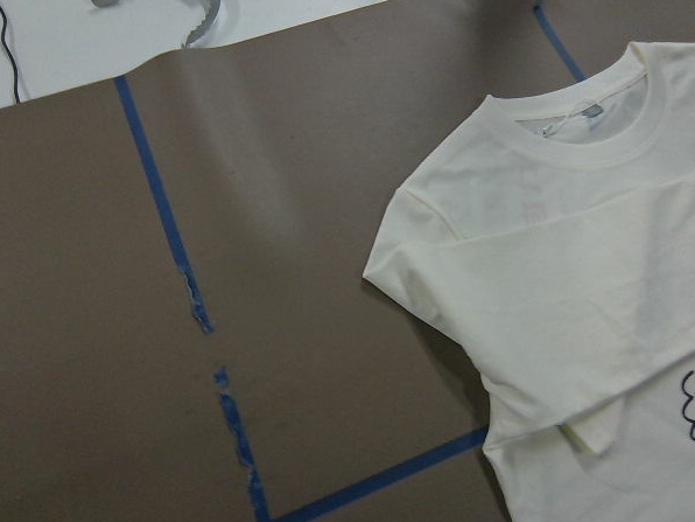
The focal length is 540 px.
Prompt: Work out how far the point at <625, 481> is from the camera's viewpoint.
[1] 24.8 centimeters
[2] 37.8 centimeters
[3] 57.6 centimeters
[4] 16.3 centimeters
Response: 2

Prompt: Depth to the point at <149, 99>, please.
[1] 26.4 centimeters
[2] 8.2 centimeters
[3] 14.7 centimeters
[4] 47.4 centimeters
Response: 4

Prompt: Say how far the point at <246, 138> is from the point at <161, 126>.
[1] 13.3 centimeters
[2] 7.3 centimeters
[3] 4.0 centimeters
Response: 2

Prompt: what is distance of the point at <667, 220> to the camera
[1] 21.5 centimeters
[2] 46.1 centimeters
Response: 2

